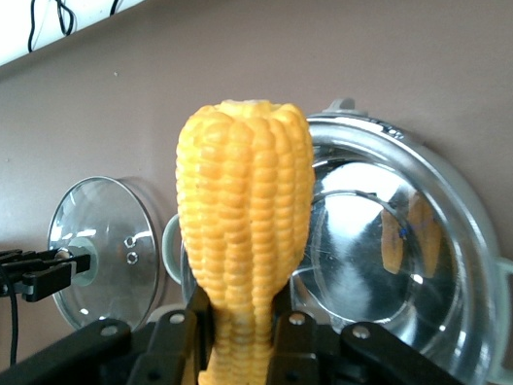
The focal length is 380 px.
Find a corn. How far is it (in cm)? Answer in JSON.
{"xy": [244, 153], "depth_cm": 11.1}
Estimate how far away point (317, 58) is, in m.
0.427
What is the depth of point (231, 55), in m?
0.488
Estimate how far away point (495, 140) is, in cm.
33.5
